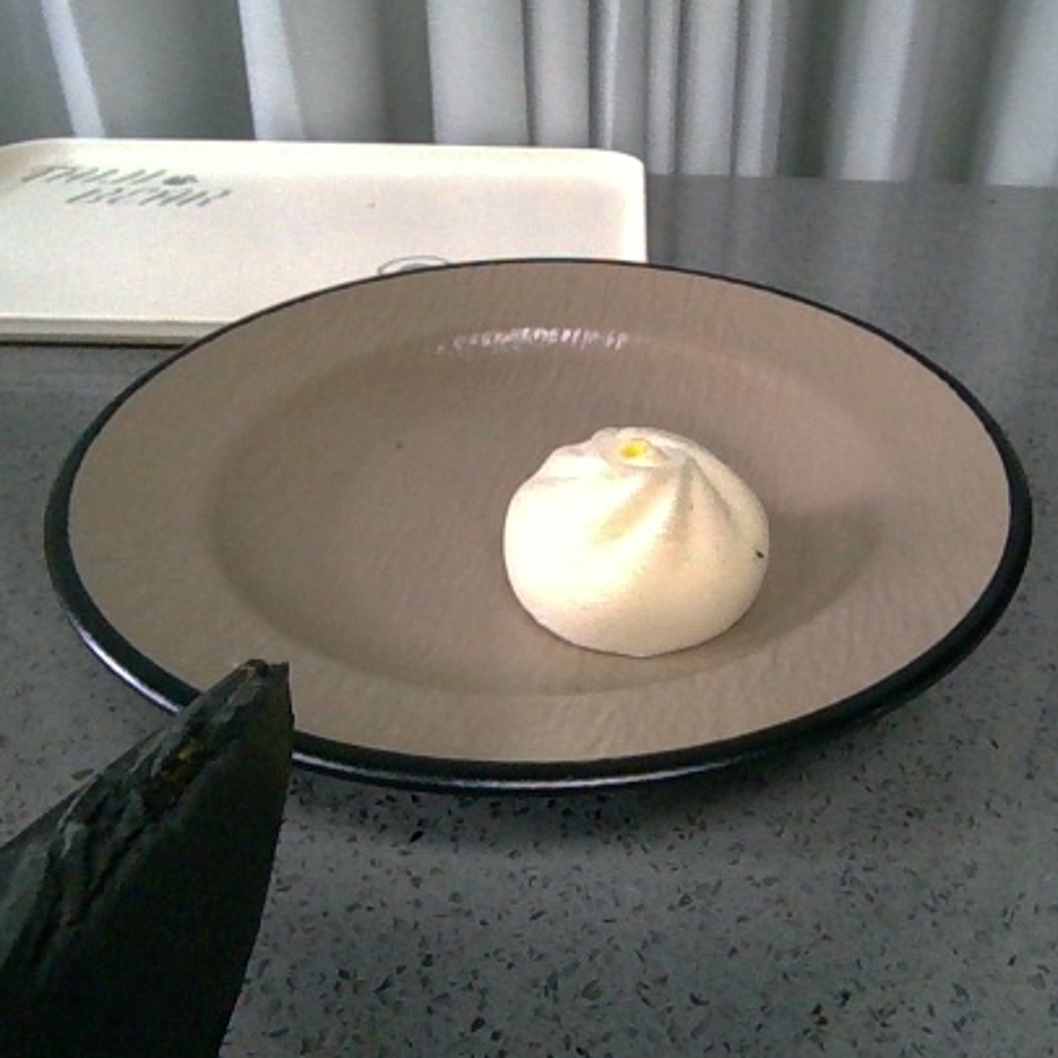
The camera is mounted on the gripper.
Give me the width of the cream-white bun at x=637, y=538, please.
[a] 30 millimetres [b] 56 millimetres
[b] 56 millimetres
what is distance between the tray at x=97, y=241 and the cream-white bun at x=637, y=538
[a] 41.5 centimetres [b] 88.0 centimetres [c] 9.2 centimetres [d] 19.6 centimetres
[a] 41.5 centimetres
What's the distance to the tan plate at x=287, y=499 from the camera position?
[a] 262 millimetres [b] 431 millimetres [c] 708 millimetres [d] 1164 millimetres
[a] 262 millimetres
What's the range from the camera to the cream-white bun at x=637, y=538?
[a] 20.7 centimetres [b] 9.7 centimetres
[a] 20.7 centimetres
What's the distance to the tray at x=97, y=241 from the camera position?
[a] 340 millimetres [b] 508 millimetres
[b] 508 millimetres
